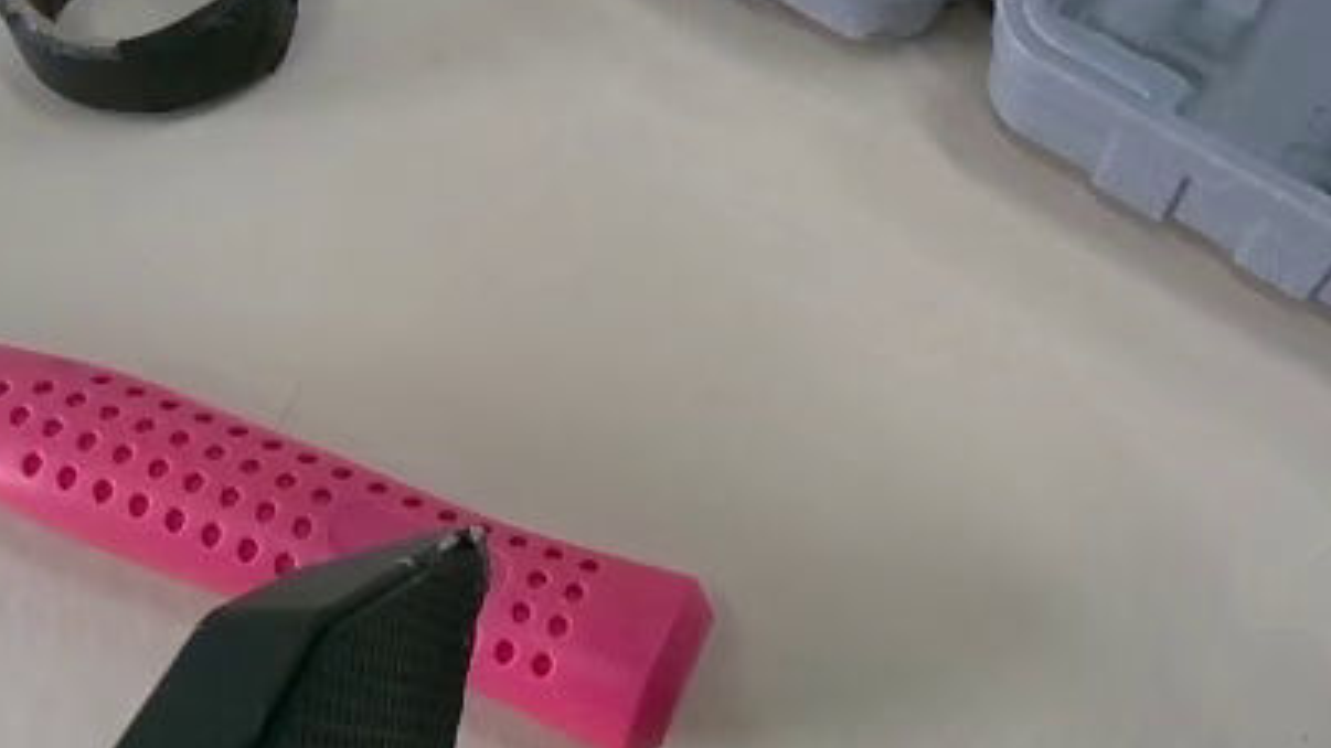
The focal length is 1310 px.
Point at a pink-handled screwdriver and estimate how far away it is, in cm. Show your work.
Pixel: (187, 491)
Edge pixels: (196, 583), (253, 424)
Size in the image = √((253 − 196)² + (583 − 424)²) = 169 px
Physical size ≈ 2.1 cm
Depth = focal length × physical size ÷ size in the image = 1310 × 2.1 ÷ 169 = 16.3 cm
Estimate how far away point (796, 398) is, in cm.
19.0
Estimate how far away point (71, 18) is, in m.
0.211
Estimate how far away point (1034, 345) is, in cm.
19.8
